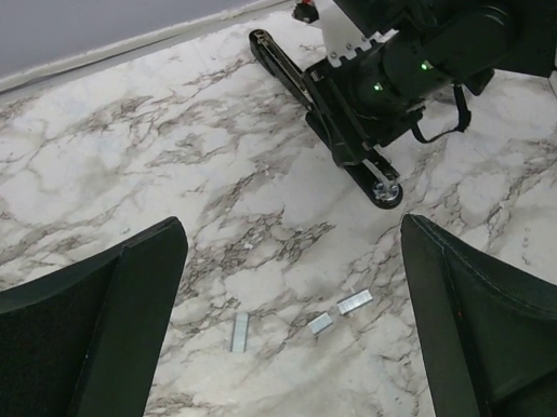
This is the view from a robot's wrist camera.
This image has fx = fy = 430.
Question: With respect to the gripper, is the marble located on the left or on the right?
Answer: left

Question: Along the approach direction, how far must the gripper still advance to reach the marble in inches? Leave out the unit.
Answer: 10.9

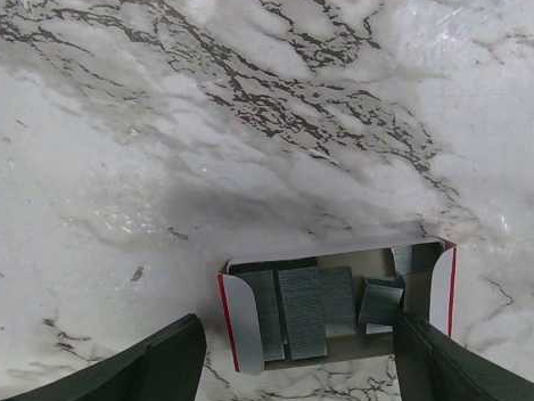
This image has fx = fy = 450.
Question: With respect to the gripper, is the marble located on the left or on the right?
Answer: left

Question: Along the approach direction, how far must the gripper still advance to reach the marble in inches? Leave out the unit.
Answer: 1.0

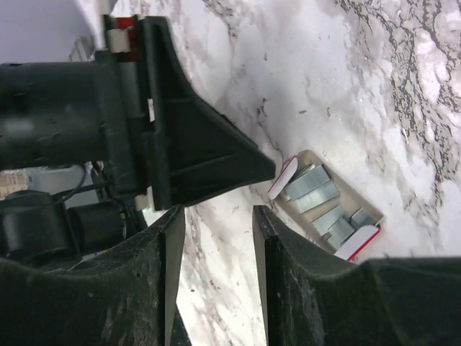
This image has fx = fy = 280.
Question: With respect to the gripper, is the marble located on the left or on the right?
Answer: right

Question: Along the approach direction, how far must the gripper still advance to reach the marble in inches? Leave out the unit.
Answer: 3.2

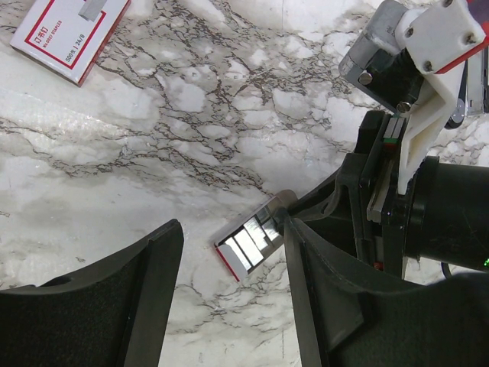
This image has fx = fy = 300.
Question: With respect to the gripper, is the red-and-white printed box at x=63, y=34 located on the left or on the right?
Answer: left

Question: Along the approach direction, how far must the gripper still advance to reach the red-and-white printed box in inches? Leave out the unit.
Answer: 4.2

